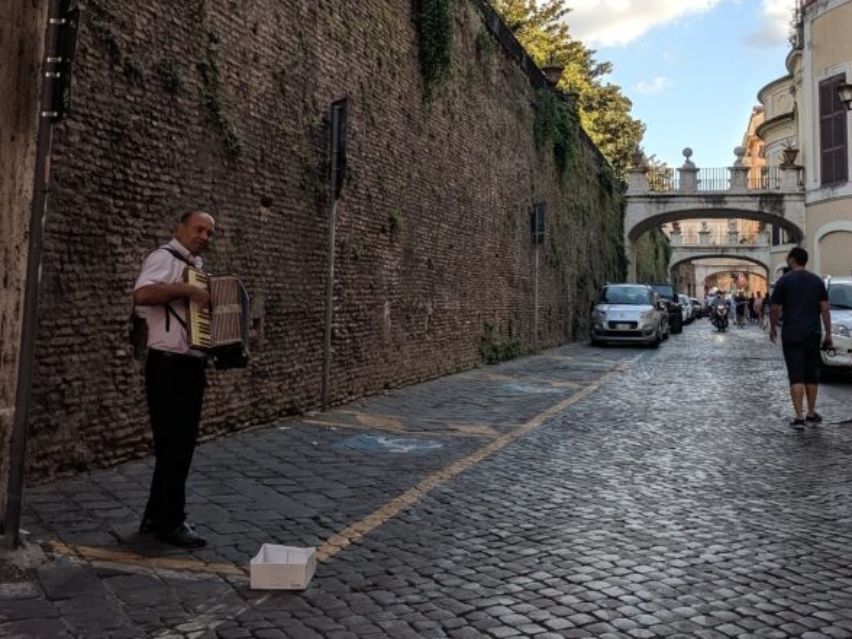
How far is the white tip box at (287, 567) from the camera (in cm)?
484.5
